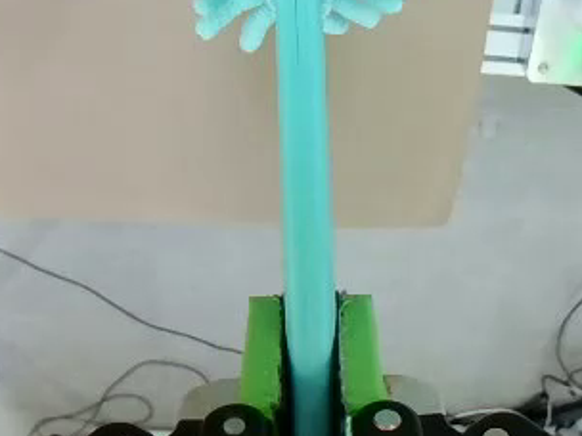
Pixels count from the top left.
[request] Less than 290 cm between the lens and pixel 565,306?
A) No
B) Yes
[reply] B
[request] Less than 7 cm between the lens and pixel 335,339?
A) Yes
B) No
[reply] B
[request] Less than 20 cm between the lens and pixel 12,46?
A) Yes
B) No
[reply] B
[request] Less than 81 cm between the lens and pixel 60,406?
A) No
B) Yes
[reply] A
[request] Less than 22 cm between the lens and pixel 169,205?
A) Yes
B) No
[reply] B
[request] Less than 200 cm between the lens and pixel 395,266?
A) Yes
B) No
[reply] A
